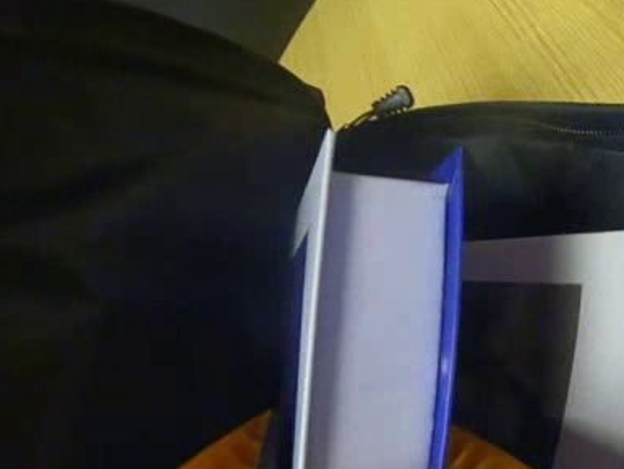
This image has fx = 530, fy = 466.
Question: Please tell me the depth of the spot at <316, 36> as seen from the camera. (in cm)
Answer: 53.9 centimeters.

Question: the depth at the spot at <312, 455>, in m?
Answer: 0.105 meters.

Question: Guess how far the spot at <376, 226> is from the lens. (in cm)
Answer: 11.6 centimeters.

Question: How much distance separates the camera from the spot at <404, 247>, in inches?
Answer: 4.6 inches.

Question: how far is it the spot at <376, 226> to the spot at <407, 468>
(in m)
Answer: 0.063 meters.

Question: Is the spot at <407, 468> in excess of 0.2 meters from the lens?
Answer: No.

